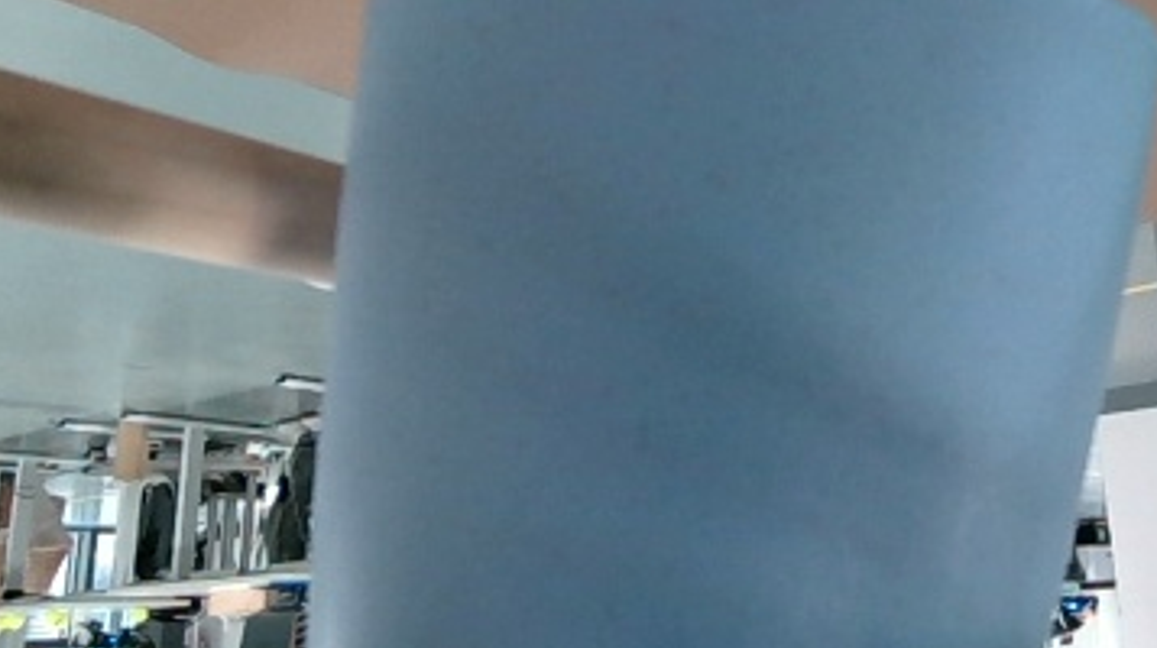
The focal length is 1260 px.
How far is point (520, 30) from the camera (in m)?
0.101
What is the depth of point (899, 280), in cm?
10.2
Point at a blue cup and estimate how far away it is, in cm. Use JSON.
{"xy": [721, 464], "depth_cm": 10.3}
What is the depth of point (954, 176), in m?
0.101
